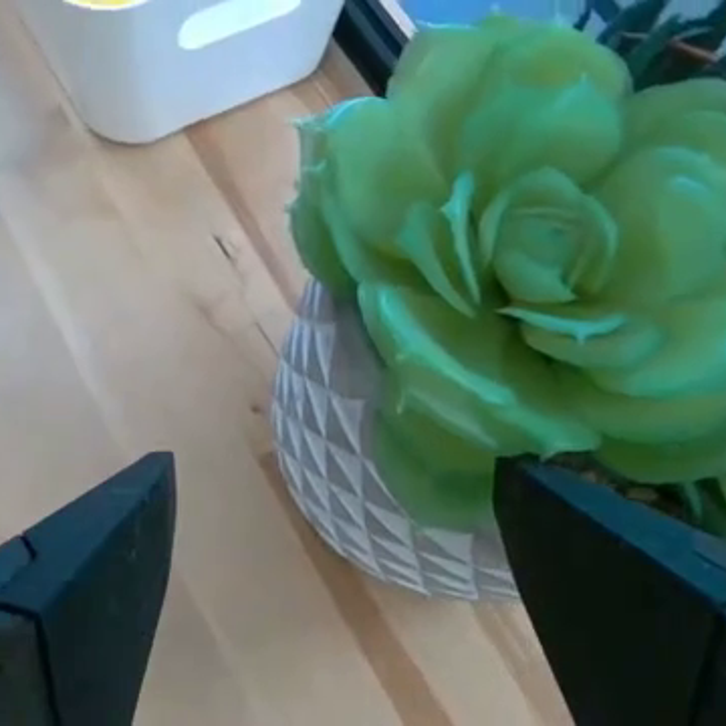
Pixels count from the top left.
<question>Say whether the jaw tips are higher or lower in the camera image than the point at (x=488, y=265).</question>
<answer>The jaw tips are lower in the camera image.</answer>
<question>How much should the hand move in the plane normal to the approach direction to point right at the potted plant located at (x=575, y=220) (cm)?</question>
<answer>You'd move 4.1 centimeters to the right and 3.9 centimeters up.</answer>
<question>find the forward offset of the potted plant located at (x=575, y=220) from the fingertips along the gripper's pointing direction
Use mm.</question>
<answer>Estimated 20 millimeters.</answer>
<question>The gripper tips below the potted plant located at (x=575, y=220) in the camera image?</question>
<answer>Yes.</answer>
